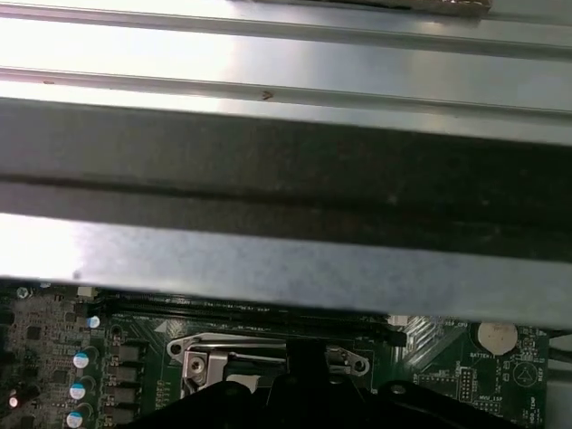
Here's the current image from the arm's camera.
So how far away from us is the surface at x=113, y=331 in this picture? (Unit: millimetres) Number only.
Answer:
182
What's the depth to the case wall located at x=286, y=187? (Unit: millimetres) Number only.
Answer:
36
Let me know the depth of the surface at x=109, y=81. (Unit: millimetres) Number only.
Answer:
214
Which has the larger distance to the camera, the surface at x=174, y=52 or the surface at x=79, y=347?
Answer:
surface at x=174, y=52
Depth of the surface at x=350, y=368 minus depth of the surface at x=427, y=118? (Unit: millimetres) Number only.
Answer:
-34
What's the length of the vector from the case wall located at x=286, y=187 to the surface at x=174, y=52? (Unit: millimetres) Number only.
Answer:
213
